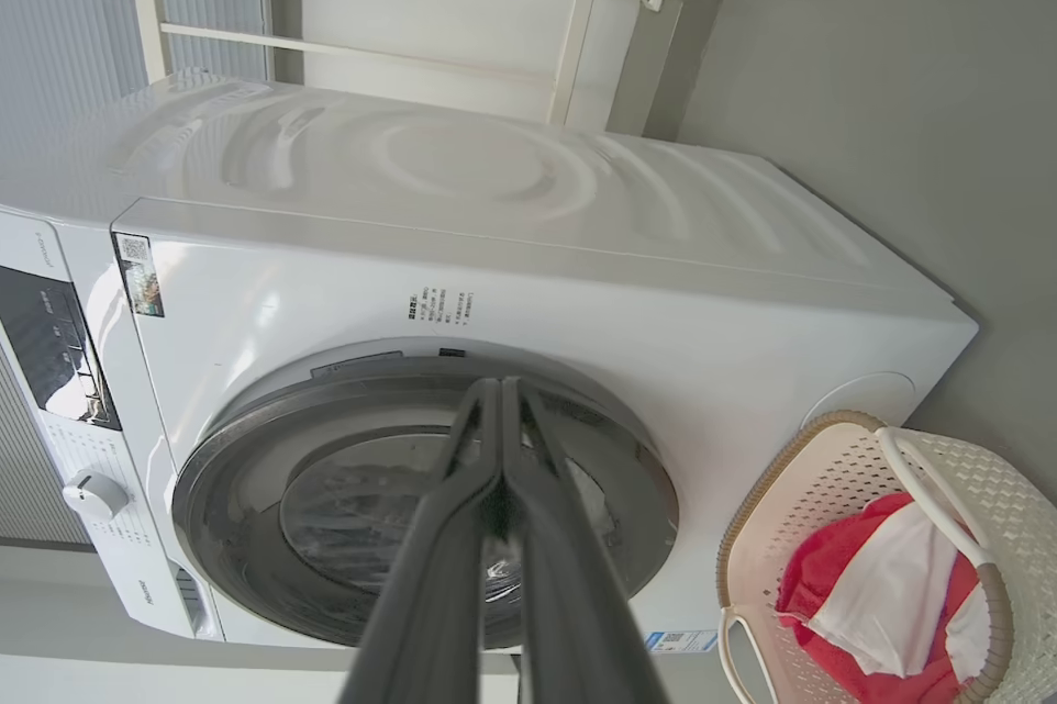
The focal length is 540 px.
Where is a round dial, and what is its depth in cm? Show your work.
Position in the image: (92, 493)
Edge pixels: (76, 475), (114, 517)
Apparent size = sqrt((114 - 76)^2 + (517 - 475)^2) = 57 px
Physical size ≈ 5.6 cm
Depth = focal length * physical size / apparent size = 540 * 5.6 / 57 = 53.1 cm
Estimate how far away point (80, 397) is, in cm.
46.0
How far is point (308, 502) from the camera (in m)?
0.529
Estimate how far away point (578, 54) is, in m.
1.118
